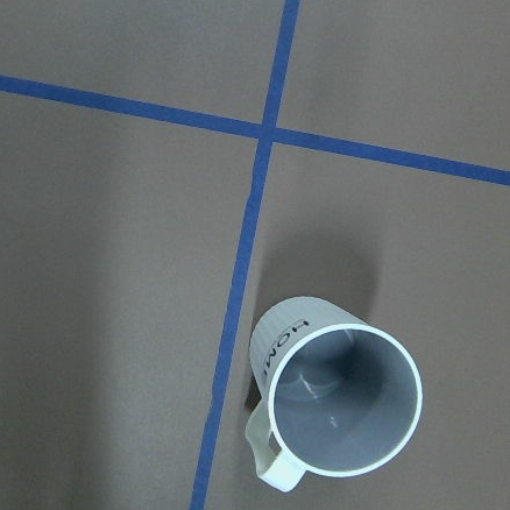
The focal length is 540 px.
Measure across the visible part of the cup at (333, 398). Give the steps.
Actual span ≈ 9.6 cm
Edge pixels: (333, 304), (333, 476)
Span in pixels = 476 - 304 = 172 px
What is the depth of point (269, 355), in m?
0.304
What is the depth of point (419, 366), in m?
0.382
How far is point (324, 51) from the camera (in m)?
0.363
